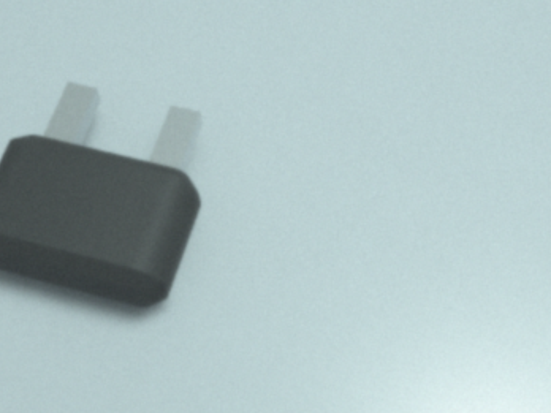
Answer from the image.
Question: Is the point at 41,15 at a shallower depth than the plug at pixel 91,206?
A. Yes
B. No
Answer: B.

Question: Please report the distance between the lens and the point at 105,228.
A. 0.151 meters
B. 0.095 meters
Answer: A.

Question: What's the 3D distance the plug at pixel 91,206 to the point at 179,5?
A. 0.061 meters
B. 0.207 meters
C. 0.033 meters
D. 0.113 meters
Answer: A.

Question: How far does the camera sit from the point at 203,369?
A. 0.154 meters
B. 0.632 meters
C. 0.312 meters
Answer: A.

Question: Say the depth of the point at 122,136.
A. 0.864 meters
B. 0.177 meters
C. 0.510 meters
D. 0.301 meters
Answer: B.

